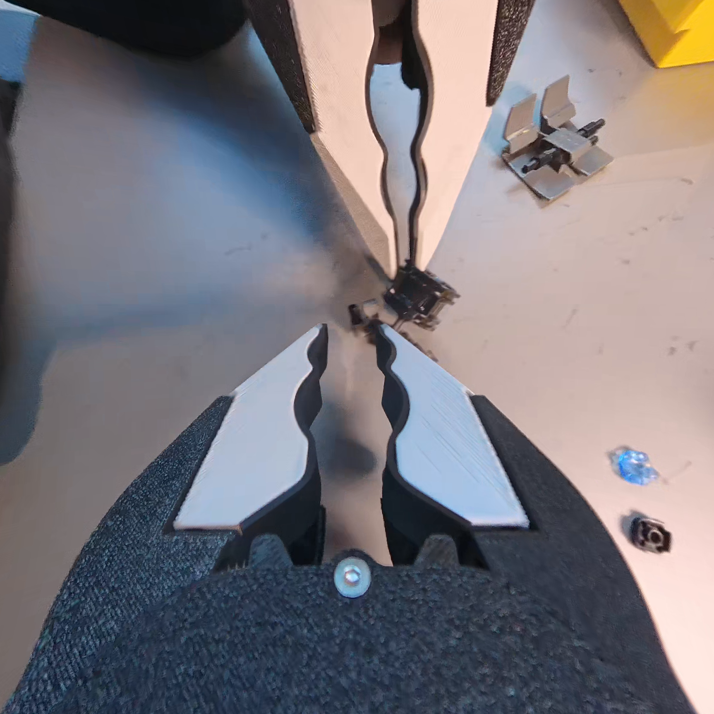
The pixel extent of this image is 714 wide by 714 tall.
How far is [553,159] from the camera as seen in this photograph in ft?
0.66

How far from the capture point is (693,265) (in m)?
0.19

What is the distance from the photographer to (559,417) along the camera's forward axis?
167mm

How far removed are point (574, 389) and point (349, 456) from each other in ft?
0.39

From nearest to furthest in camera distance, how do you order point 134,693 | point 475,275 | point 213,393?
point 134,693, point 213,393, point 475,275

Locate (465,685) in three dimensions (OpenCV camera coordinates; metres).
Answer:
(0.013, 0.041, 0.041)

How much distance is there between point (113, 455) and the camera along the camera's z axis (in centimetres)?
15.3

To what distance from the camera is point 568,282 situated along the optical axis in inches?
7.36

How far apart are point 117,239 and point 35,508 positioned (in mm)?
136

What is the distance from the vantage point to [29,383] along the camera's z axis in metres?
0.16

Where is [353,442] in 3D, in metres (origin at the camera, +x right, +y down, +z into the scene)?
(-0.002, 0.042, 0.159)

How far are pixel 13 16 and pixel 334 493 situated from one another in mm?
449

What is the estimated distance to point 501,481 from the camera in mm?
71

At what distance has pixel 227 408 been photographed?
9.0 centimetres

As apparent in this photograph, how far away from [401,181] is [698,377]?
0.632ft

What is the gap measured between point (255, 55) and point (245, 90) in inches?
1.18

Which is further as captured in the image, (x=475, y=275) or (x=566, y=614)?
(x=475, y=275)

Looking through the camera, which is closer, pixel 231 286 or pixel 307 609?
pixel 307 609

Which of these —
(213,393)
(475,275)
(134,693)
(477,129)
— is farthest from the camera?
(475,275)

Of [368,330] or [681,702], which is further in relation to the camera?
[368,330]

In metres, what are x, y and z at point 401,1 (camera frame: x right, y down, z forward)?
(0.016, -0.126, 0.121)

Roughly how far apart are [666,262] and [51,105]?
1.225 ft

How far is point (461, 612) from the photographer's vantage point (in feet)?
0.15
